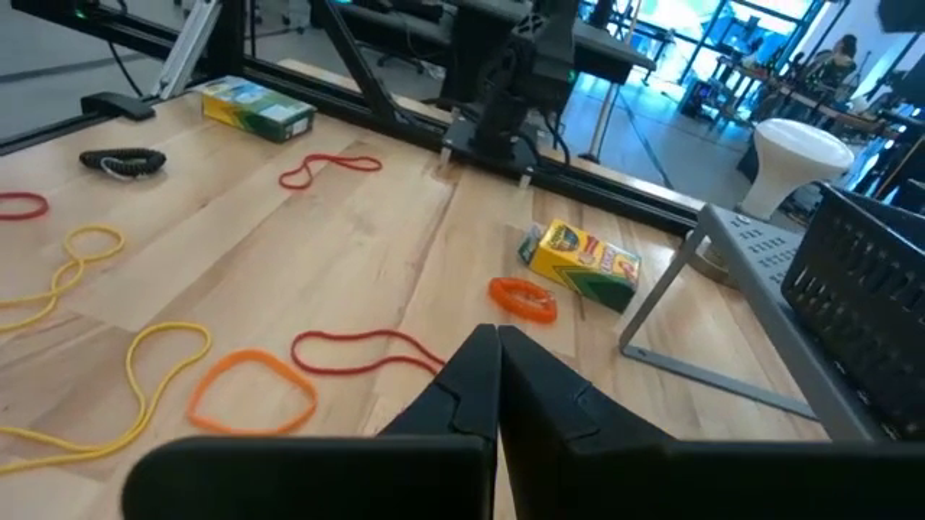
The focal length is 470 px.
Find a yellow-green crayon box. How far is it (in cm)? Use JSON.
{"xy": [583, 262], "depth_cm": 43.0}
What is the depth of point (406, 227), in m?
0.444
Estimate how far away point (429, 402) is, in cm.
6.8
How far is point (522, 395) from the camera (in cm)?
7.9
